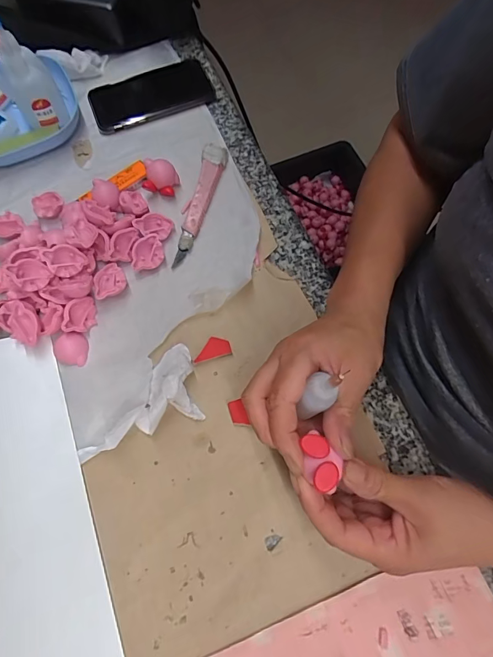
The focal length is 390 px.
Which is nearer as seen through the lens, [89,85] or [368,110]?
[89,85]

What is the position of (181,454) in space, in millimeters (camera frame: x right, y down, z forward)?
(-53, 101, 315)

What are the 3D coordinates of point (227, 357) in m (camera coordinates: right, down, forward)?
(-0.017, 0.025, 0.341)

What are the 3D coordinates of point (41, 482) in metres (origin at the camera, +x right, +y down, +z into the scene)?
(-0.164, 0.122, 0.311)

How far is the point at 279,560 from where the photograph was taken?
0.956 ft

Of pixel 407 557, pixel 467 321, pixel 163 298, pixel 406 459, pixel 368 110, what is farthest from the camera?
pixel 368 110

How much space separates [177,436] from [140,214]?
0.21 metres

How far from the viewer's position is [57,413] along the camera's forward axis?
12.92 inches

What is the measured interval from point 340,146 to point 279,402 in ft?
3.75

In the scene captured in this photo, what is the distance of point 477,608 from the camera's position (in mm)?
282

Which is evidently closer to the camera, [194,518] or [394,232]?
[194,518]

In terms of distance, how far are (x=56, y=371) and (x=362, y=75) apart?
3.617ft

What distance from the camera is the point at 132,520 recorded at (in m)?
0.30

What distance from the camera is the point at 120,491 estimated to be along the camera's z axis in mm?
304

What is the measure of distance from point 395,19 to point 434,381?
110.8cm

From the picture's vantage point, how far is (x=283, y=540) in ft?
0.97

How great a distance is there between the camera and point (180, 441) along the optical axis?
31.9 centimetres

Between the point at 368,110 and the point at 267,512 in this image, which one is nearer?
the point at 267,512

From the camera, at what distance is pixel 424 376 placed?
357 mm

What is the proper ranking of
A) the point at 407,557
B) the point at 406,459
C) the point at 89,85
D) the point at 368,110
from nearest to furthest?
the point at 407,557 → the point at 406,459 → the point at 89,85 → the point at 368,110

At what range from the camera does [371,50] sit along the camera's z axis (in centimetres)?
98.3

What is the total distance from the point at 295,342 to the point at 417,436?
0.14 meters

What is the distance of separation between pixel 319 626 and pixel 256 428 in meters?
0.14
